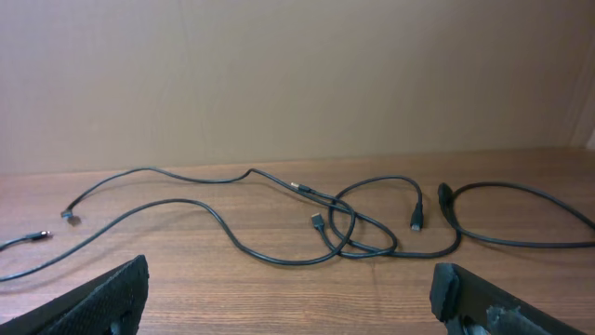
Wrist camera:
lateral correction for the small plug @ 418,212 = right
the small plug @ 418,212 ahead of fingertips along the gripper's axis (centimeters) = 28.0
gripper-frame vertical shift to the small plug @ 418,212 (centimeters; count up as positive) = -15.8
